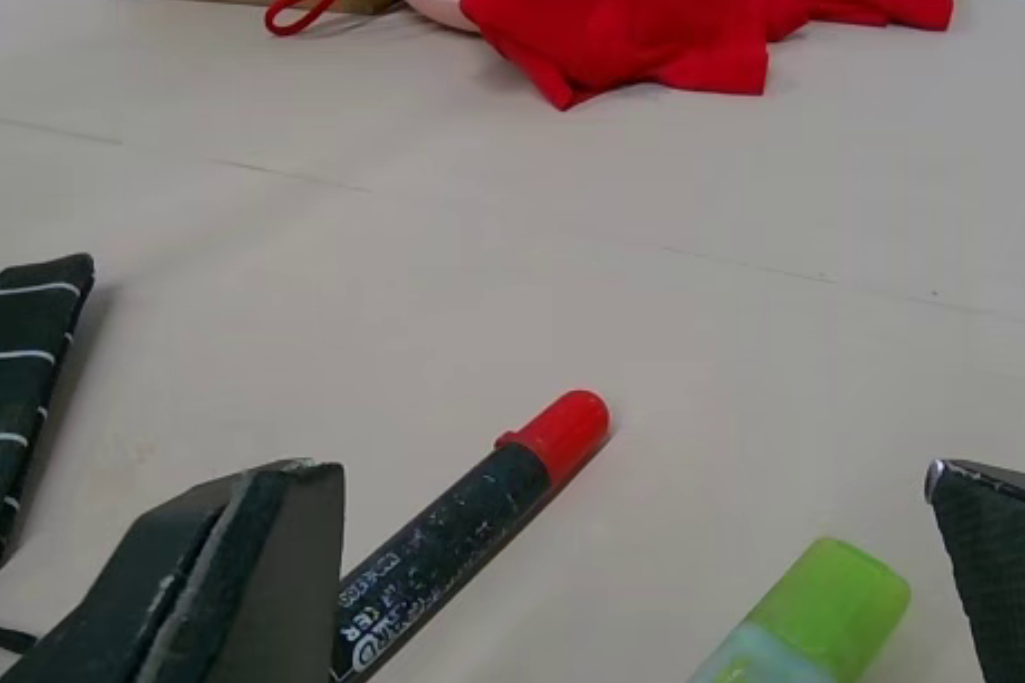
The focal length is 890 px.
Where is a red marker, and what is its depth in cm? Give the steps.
Pixel: (465, 527)
Edges: (421, 511), (479, 570)
Apparent span = sqrt((479 - 421)^2 + (570 - 511)^2) = 83 px
True span: about 1.9 cm
Depth = focal length * true span / apparent span = 890 * 1.9 / 83 = 20.4 cm
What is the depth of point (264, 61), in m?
0.51
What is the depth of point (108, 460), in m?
0.25
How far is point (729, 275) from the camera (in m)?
0.32
